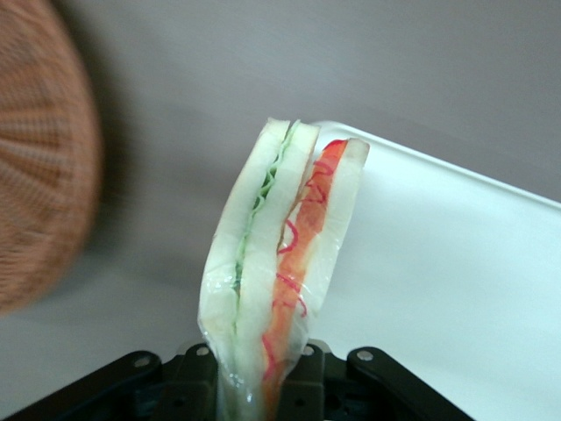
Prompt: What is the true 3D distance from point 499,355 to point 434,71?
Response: 25.0 cm

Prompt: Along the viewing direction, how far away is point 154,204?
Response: 27.9 cm

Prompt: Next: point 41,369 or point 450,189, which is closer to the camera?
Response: point 450,189

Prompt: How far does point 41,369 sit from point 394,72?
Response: 41.6 cm

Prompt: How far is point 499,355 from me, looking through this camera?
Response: 30.0 cm

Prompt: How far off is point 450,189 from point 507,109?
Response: 6.9 cm

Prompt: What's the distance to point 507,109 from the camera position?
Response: 24.8 cm

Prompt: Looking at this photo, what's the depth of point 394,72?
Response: 24.6 cm

